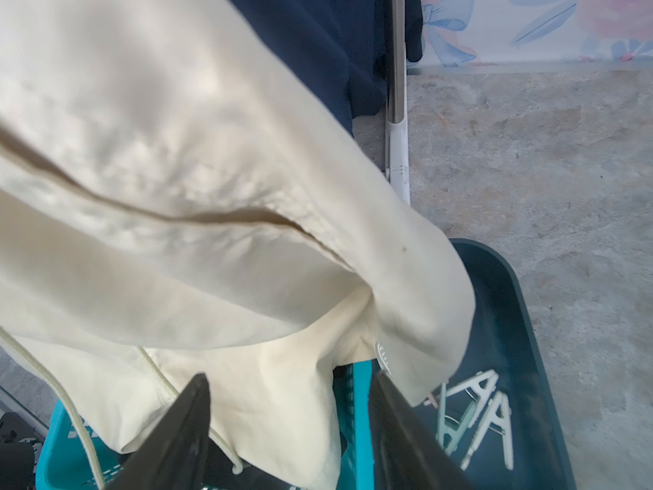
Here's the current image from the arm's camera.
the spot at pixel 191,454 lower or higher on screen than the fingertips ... lower
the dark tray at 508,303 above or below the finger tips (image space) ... above
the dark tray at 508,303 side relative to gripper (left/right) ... right
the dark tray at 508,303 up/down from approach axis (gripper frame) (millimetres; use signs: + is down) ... 131
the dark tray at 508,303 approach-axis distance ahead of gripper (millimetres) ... 187
